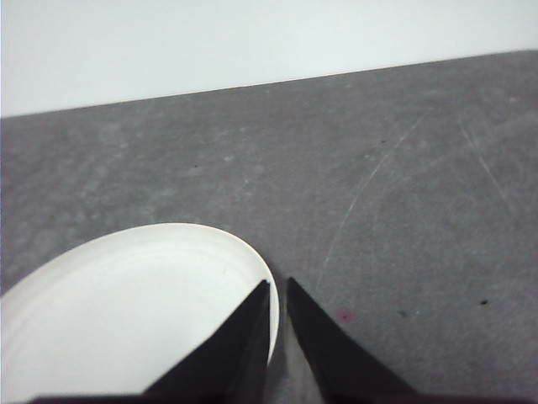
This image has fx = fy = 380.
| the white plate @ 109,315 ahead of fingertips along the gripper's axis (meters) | 0.12 |
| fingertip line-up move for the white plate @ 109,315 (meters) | left by 0.12, then down by 0.11 |
